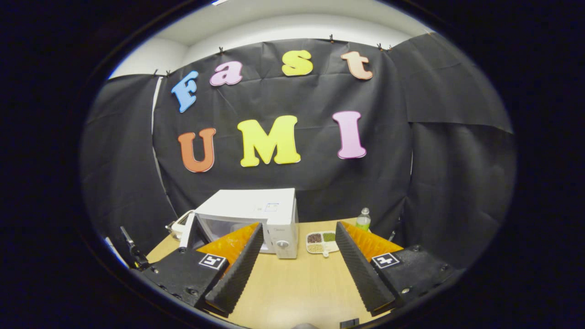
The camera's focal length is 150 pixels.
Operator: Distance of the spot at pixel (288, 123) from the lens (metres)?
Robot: 0.798 metres.
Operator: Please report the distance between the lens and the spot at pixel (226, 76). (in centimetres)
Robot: 68.6 centimetres.
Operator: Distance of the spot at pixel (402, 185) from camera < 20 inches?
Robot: Nope.
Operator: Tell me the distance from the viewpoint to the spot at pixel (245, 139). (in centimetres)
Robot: 82.8 centimetres.
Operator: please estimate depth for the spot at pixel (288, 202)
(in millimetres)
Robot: 573 millimetres.
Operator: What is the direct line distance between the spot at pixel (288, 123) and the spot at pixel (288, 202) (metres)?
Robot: 0.501 metres.
